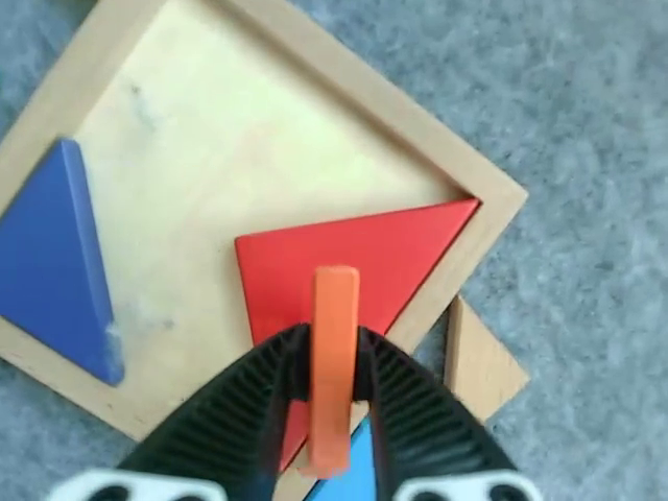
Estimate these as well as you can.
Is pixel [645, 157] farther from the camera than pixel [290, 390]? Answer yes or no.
Yes.
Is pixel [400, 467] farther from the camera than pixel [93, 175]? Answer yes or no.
No.
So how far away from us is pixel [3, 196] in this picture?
12.0 cm.
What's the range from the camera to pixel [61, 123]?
12.0 cm.
